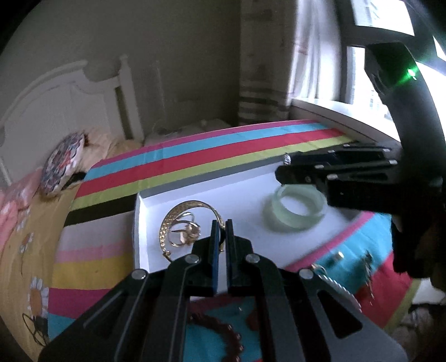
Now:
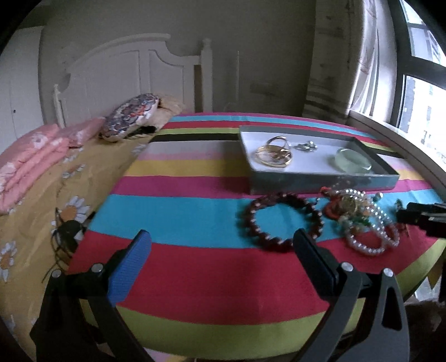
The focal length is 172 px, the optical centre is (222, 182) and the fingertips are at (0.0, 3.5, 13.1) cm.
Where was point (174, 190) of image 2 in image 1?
[86, 310]
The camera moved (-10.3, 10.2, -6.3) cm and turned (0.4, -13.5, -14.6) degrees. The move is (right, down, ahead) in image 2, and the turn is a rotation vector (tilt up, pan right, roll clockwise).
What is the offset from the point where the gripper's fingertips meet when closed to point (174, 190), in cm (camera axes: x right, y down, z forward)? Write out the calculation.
In image 1: (86, 310)
Lens distortion: too large to triangulate
Depth ≈ 21.1 cm
Right of the camera = (x − centre x) × depth / focal length = (174 − 222) × 21.1 / 172 = -5.9 cm
Down from the camera = (y − centre y) × depth / focal length = (190 − 182) × 21.1 / 172 = 1.0 cm
Offset = (right, down, depth) − fingertips = (-5.9, 1.0, 21.1) − (0.0, 3.5, 13.1) = (-5.9, -2.5, 8.0) cm
Would the fingertips close on that exact spot? no
